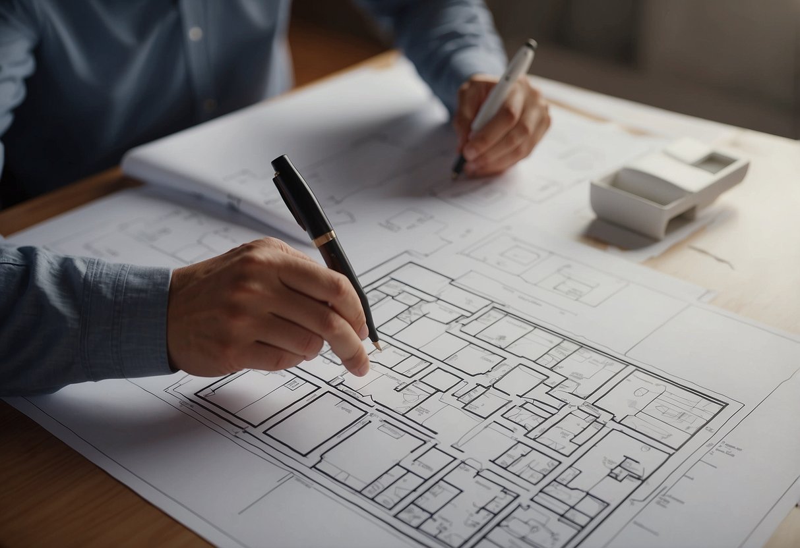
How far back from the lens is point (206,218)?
About 957 mm from the camera.
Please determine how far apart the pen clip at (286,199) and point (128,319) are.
approx 126 mm
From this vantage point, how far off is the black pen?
It's about 768 mm away.
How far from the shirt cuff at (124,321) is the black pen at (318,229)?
Somewhere around 131 mm.
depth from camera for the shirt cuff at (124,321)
Looks like 744 mm.
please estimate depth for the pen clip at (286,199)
784 mm or so.
